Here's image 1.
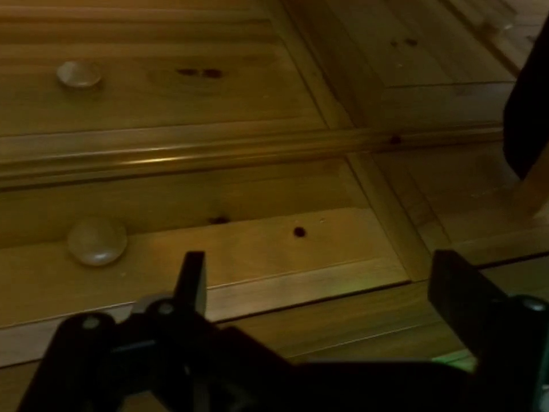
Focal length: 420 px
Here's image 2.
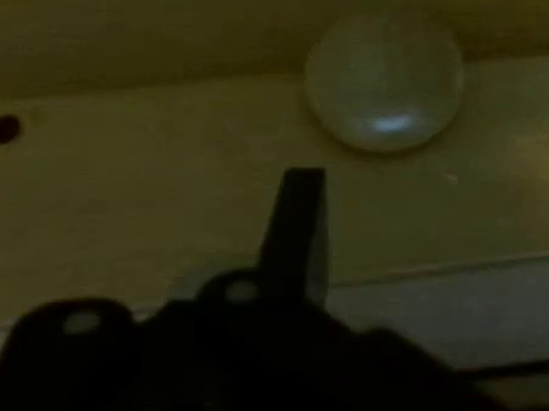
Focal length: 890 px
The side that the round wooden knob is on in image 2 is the right.
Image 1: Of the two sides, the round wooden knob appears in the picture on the left.
